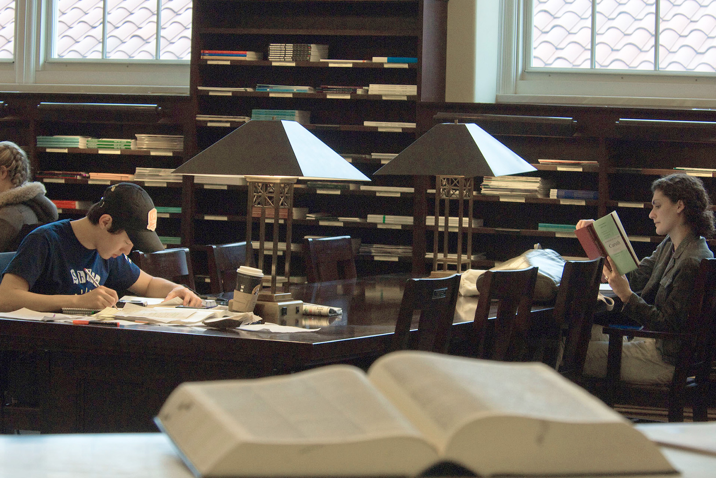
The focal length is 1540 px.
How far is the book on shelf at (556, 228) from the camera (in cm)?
1024.2
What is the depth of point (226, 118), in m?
11.070
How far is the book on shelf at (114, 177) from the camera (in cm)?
1181.2
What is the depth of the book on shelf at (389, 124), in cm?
1068.0
